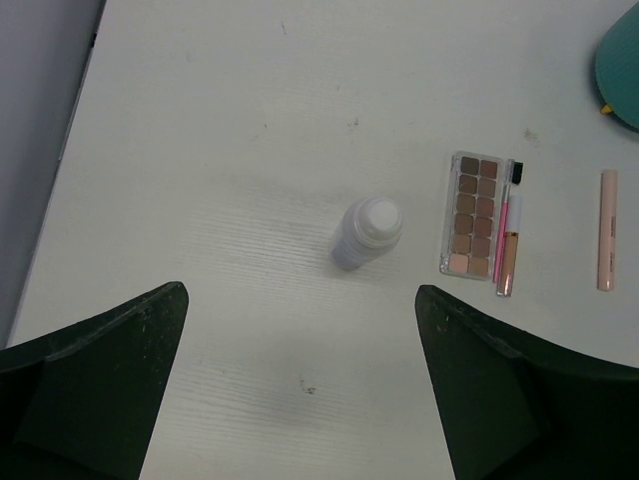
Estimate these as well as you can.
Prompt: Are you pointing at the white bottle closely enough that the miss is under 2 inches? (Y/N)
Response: N

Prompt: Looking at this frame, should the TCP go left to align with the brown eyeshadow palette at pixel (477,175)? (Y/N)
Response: N

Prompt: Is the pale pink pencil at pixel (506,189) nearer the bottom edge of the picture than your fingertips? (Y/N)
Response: N.

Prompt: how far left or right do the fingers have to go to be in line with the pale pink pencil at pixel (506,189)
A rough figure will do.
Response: Around 8 inches right.

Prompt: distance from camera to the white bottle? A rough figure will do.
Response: Maybe 10 inches.

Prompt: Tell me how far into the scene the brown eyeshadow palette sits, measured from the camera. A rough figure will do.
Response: Somewhere near 16 inches.

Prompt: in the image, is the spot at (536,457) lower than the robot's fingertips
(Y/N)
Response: Y.

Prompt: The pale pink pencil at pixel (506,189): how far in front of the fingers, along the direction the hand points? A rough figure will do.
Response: About 9 inches.

